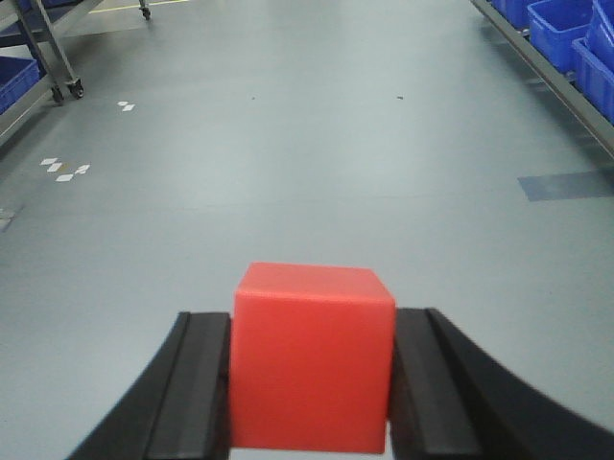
<question>How long would a straight line from the red block near (312, 368) to the point at (116, 47) be (m)? A rough figure will do. Answer in JSON.</question>
<answer>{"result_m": 3.7}</answer>
<question>Please report the distance between the lens and the point at (414, 362). Measure in m. A rough figure will do. Answer in JSON.</question>
<answer>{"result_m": 0.1}</answer>
<question>Which is more close to camera, the red block near (312, 368) or the point at (116, 47)? Answer in JSON.</question>
<answer>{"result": "red block near (312, 368)"}</answer>
<question>Estimate the distance between the camera and the point at (559, 168). Measure in m. A rough figure will do. Answer in JSON.</question>
<answer>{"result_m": 1.6}</answer>
<question>How long would a straight line from the point at (377, 17) to the point at (559, 168) be (m)? A rough figure will do. Answer in JSON.</question>
<answer>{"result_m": 1.9}</answer>
